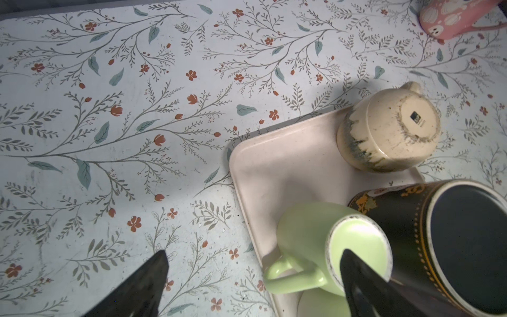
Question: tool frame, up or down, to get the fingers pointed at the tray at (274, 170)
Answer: down

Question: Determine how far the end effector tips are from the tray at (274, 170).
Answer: 6.6 inches

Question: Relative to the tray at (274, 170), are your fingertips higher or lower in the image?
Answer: lower

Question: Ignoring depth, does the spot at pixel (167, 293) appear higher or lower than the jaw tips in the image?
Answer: lower

